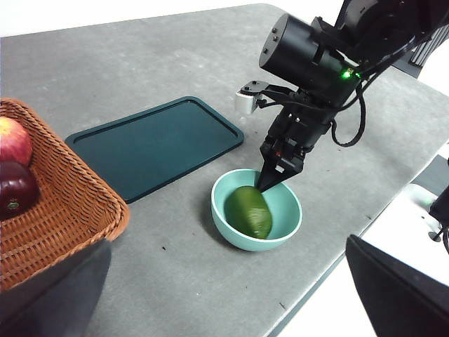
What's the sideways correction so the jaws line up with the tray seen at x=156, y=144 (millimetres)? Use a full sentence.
The left/right gap between the gripper fingers and the tray seen at x=156, y=144 measures 124 mm left.
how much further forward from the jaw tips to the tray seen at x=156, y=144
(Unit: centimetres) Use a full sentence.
The forward distance from the fingertips along the gripper's pointing direction to the tray seen at x=156, y=144 is 40.8 cm.
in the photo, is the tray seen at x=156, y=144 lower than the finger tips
No.
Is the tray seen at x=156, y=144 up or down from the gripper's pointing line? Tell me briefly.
It's down.
